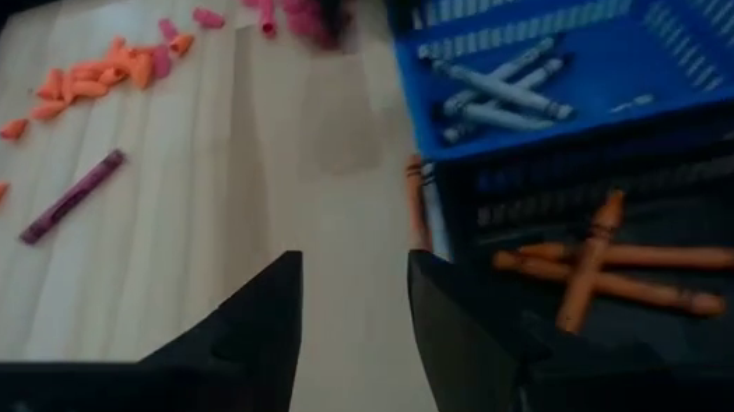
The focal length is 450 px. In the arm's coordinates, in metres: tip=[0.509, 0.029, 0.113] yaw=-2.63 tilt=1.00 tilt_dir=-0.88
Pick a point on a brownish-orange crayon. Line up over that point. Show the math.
Brownish-orange crayon: at (706, 305)
Going straight down, the gripper lands at: (415, 379)
Gap right in the image ≈ 0.114 m
Gap up in the image ≈ 0.017 m
Image right, in the arm's axes = (cos(yaw), sin(yaw)) = (cos(-2.63), sin(-2.63)) = (-0.872, -0.490)
Image up, in the arm's axes = (-sin(yaw), cos(yaw)) = (0.490, -0.872)
Move = gap right × image right + gap up × image up = 0.114 × (-0.872, -0.490) + 0.017 × (0.490, -0.872) = (-0.091, -0.071) m
New position = tip + move = (0.509, 0.029) + (-0.091, -0.071) = (0.418, -0.042) m
Length of the move = √((-0.091)² + (-0.071)²) = 0.115 m
Lined up before moving (within 0.02 m)? 0.115 ≥ 0.02, so no
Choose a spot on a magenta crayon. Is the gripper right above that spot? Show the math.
Magenta crayon: at (45, 224)
Going straight down, the gripper lands at: (415, 379)
Gap right in the image ≈ -0.217 m
Gap up in the image ≈ 0.105 m
Image right, in the arm's axes = (cos(yaw), sin(yaw)) = (cos(-2.63), sin(-2.63)) = (-0.872, -0.490)
Image up, in the arm's axes = (-sin(yaw), cos(yaw)) = (0.490, -0.872)
Move = gap right × image right + gap up × image up = -0.217 × (-0.872, -0.490) + 0.105 × (0.490, -0.872) = (0.241, 0.015) m
New position = tip + move = (0.509, 0.029) + (0.241, 0.015) = (0.750, 0.044) m
Length of the move = √(0.241² + 0.015²) = 0.241 m
Lined up (within 0.02 m)? 0.241 ≥ 0.02, so no
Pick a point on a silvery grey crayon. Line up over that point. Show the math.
Silvery grey crayon: at (498, 88)
Going straight down, the gripper lands at: (415, 379)
Gap right in the image ≈ 0.062 m
Gap up in the image ≈ 0.134 m
Image right, in the arm's axes = (cos(yaw), sin(yaw)) = (cos(-2.63), sin(-2.63)) = (-0.872, -0.490)
Image up, in the arm's axes = (-sin(yaw), cos(yaw)) = (0.490, -0.872)
Move = gap right × image right + gap up × image up = 0.062 × (-0.872, -0.490) + 0.134 × (0.490, -0.872) = (0.012, -0.147) m
New position = tip + move = (0.509, 0.029) + (0.012, -0.147) = (0.521, -0.118) m
Length of the move = √(0.012² + (-0.147)²) = 0.147 m
Lined up before moving (within 0.02 m)? 0.147 ≥ 0.02, so no
